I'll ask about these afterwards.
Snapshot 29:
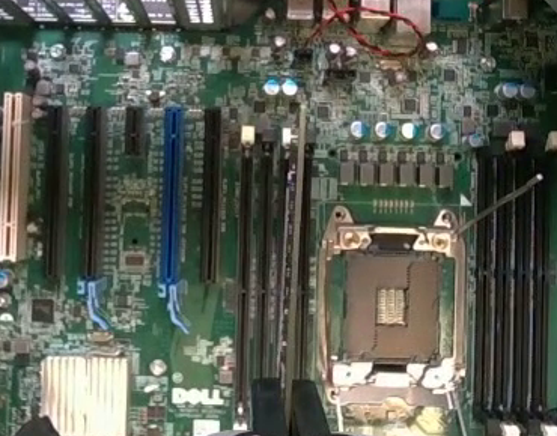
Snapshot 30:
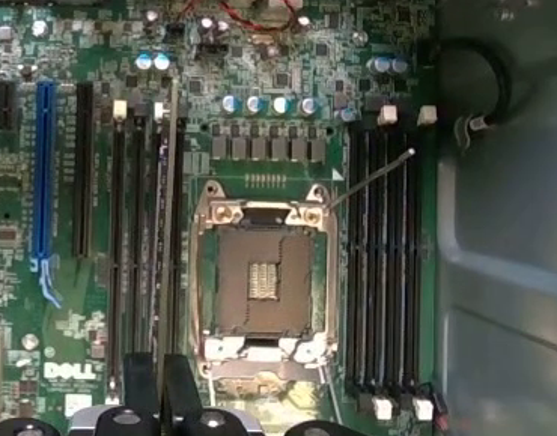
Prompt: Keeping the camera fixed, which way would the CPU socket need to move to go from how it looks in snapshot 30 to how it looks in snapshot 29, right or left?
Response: right

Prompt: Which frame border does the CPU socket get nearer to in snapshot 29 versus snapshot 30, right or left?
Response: right

